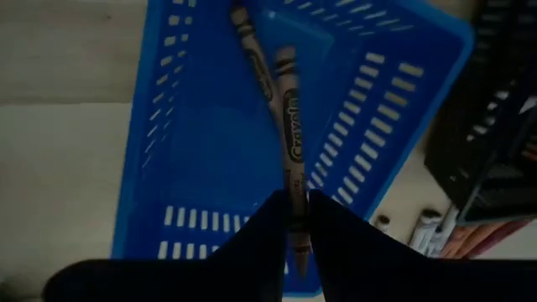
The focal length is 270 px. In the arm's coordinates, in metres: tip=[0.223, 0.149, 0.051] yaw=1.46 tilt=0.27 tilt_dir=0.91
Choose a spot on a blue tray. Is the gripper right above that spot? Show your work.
Blue tray: at (383, 49)
Spot straight below the gripper: (264, 133)
Error right in the image ≈ 0.057 m
Error up in the image ≈ 0.049 m
Image right, in the arm's axes = (cos(yaw), sin(yaw)) = (cos(1.46), sin(1.46)) = (0.111, 0.994)
Image up, in the arm's axes = (-sin(yaw), cos(yaw)) = (-0.994, 0.111)
Move = error right * image right + error up * image up = 0.057 * (0.111, 0.994) + 0.049 * (-0.994, 0.111) = (-0.042, 0.062) m
New position = tip + move = (0.223, 0.149) + (-0.042, 0.062) = (0.181, 0.211) m
Length of the move = sqrt((-0.042)^2 + 0.062^2) = 0.075 m
Lined up (within 0.02 m)? 0.075 >= 0.02, so no
